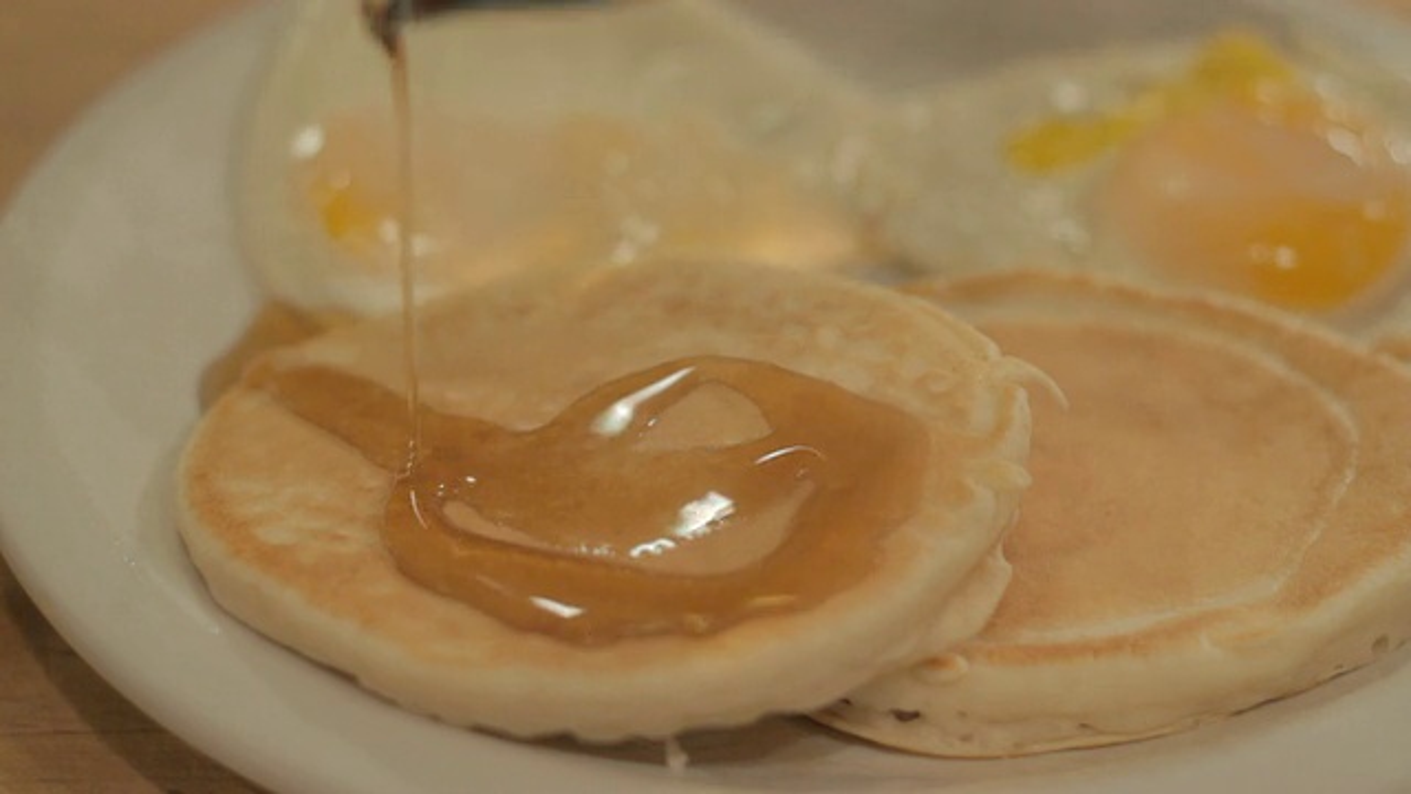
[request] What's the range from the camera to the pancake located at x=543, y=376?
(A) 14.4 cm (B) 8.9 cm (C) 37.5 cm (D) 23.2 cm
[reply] (C) 37.5 cm
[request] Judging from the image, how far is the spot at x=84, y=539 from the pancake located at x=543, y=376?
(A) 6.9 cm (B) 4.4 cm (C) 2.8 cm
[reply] (A) 6.9 cm
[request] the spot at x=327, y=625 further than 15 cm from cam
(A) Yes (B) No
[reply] (A) Yes
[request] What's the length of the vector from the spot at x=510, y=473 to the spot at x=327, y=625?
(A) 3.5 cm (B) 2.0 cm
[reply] (A) 3.5 cm
